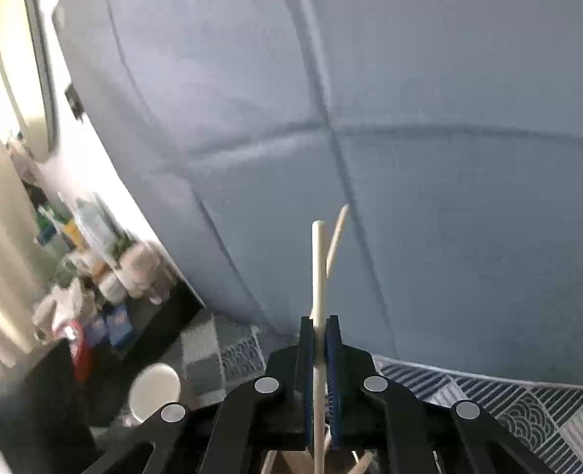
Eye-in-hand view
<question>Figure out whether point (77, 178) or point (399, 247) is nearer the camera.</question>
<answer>point (399, 247)</answer>
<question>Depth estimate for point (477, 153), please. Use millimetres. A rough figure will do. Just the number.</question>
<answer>149</answer>
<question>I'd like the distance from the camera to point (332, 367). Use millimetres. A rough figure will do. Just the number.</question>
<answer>85</answer>
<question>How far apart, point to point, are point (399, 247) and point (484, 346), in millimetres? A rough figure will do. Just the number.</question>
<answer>159</answer>
